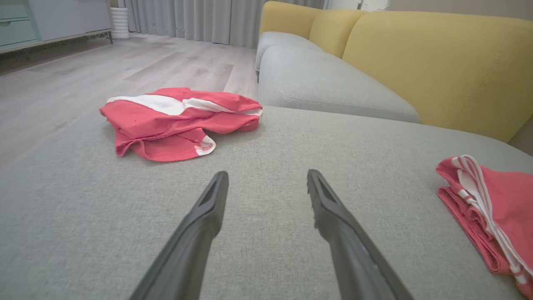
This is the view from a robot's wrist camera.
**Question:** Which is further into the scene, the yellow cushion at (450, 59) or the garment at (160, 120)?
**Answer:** yellow cushion

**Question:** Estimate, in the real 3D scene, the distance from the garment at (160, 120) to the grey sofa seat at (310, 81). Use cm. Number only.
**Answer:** 60.5

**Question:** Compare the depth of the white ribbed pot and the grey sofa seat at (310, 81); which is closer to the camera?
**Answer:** grey sofa seat

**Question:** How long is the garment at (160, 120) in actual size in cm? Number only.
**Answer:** 20.7

